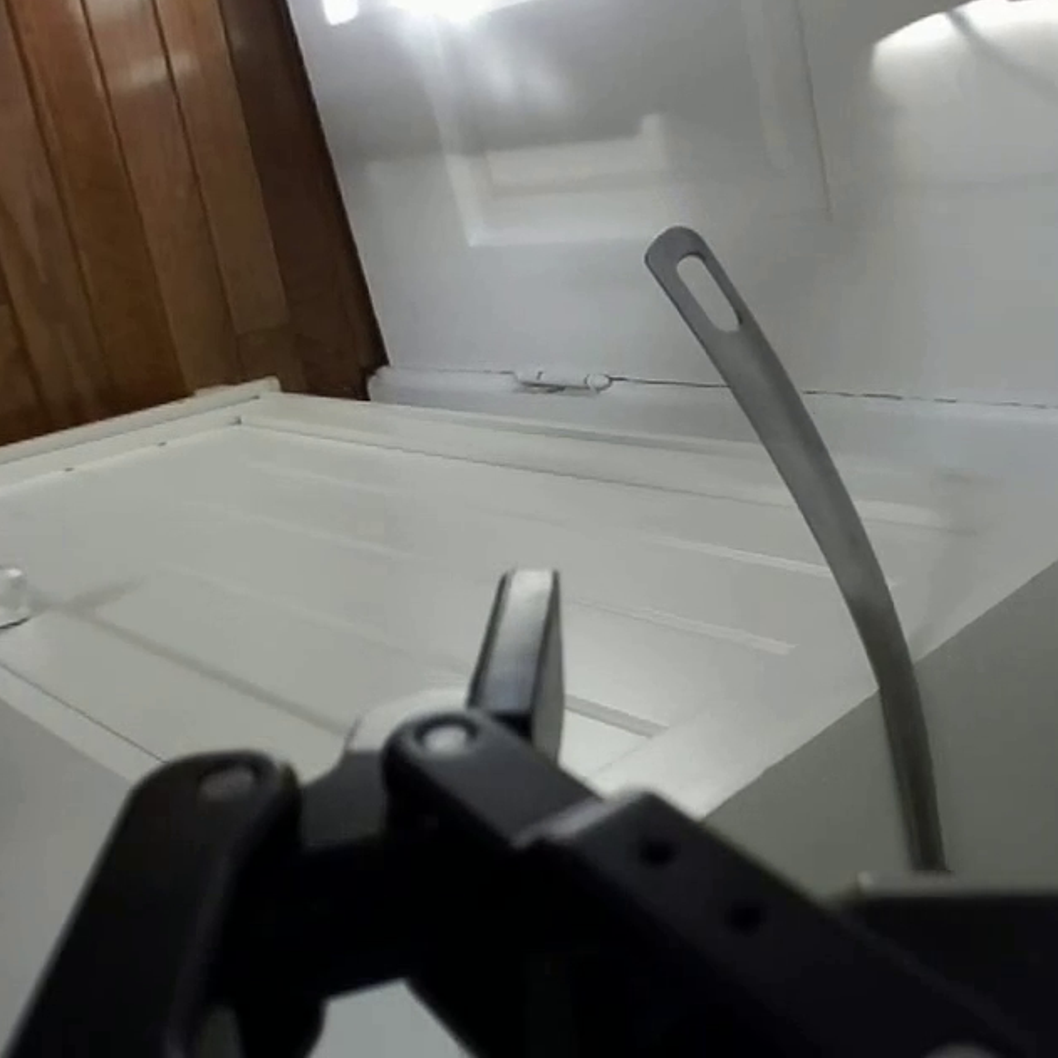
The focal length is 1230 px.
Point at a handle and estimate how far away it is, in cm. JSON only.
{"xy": [738, 347], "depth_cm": 33.2}
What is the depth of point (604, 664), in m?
0.426
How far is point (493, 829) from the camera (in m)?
0.100
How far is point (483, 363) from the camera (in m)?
1.063
